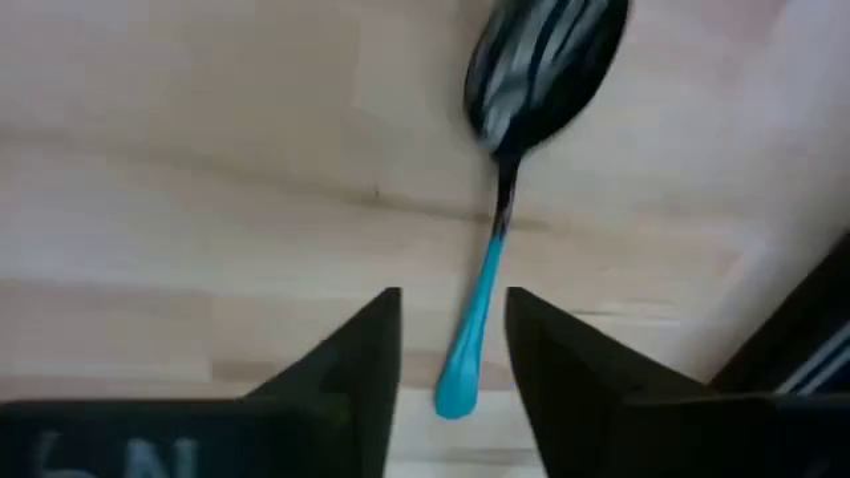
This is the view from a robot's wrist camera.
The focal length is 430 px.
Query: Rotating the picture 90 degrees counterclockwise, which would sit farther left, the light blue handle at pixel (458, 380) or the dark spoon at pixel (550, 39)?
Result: The dark spoon.
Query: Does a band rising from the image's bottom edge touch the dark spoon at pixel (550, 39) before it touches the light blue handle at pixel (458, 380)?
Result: No.
